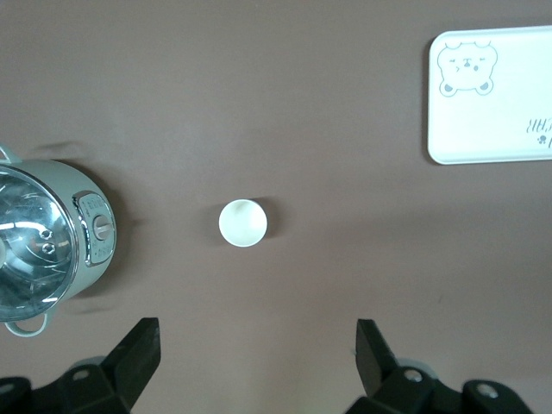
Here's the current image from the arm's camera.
Gripper-to-cup at (242, 220) alignment offset, please. Tell me briefly.
=> Move the gripper 4.9 centimeters left and 1.3 centimeters up.
How deep is the cup at (242, 220) relative to the fingertips, in the gripper's pointing direction? Tell me briefly.
=> 38.2 centimeters in the pointing direction.
